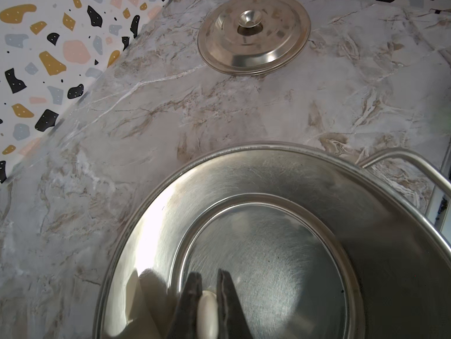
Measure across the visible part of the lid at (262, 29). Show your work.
True size ≈ 26.3 cm
Edges: (201, 55), (306, 12)
Size in pixels = √((306 − 201)² + (55 − 12)²) = 113 px
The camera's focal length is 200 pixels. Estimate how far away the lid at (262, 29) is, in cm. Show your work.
Distance from the camera = focal length × true size ÷ size in pixels = 200 × 26.3 ÷ 113 = 46.5 cm
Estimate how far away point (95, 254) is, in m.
0.341
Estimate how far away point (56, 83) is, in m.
0.469
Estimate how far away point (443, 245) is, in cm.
13.3
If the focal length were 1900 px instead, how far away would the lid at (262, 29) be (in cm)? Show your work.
Distance from the camera = focal length × true size ÷ size in pixels = 1900 × 26.3 ÷ 113 = 442.2 cm
